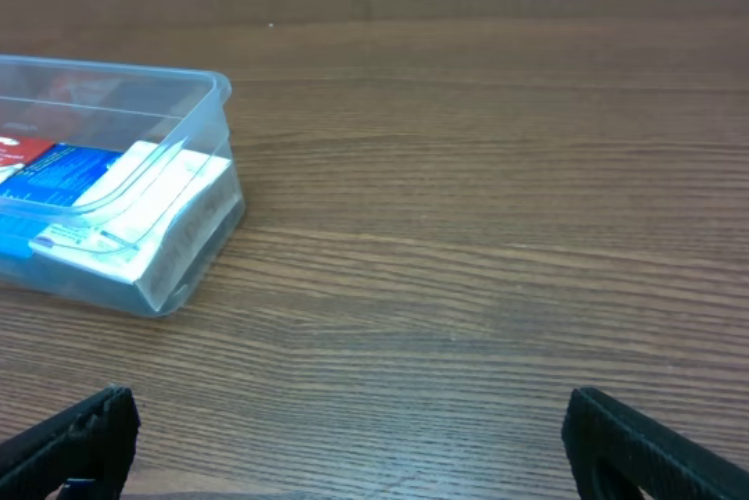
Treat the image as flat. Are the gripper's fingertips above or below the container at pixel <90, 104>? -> In the image, the gripper's fingertips are below the container at pixel <90, 104>.
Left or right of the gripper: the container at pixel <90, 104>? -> The side of the gripper that the container at pixel <90, 104> is on is the left.
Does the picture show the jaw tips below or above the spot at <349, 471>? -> The jaw tips appear above the spot at <349, 471> in the picture.
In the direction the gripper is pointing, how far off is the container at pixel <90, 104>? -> The forward distance from the fingertips along the gripper's axis to the container at pixel <90, 104> is 260 mm.
